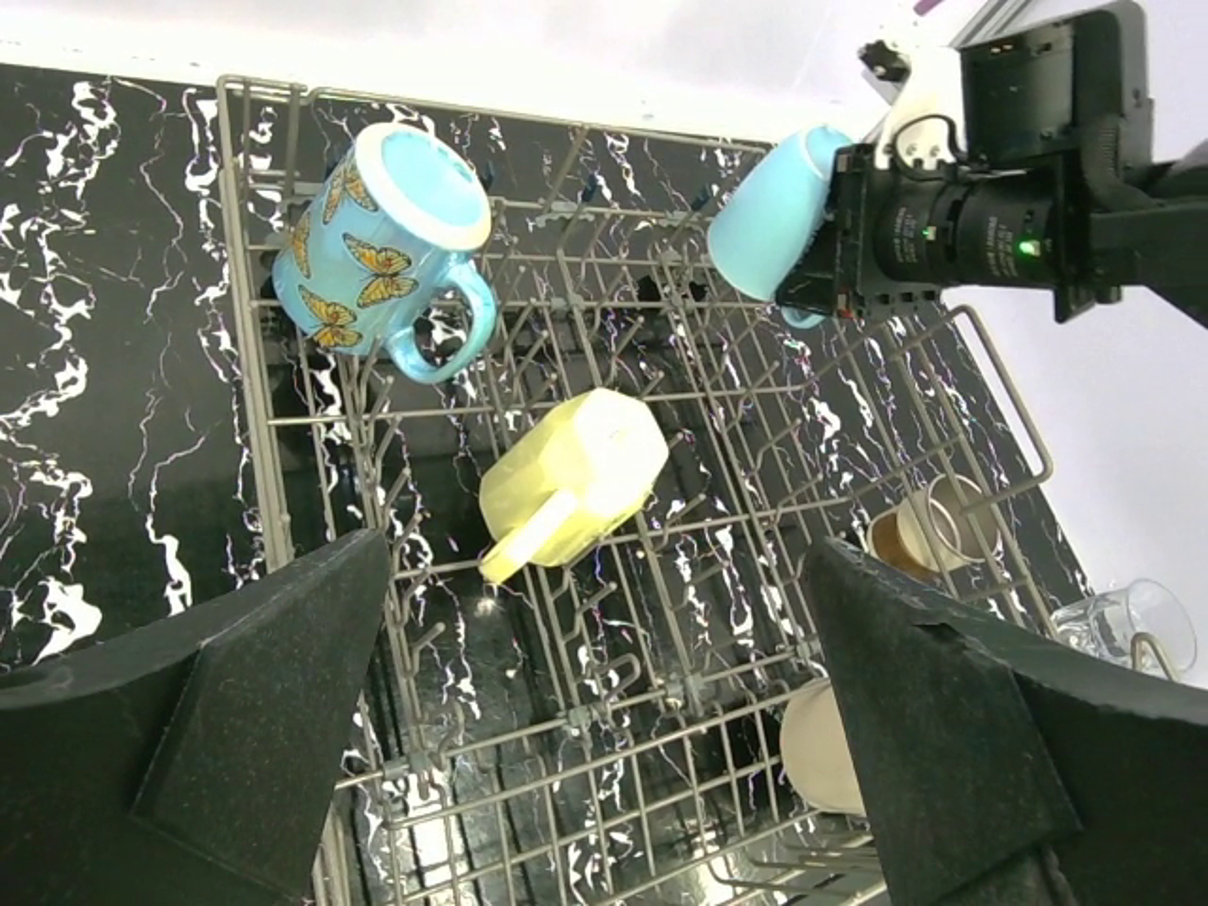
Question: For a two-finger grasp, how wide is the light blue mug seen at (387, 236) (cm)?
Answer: 11.4

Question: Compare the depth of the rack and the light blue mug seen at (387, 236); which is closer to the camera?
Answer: light blue mug

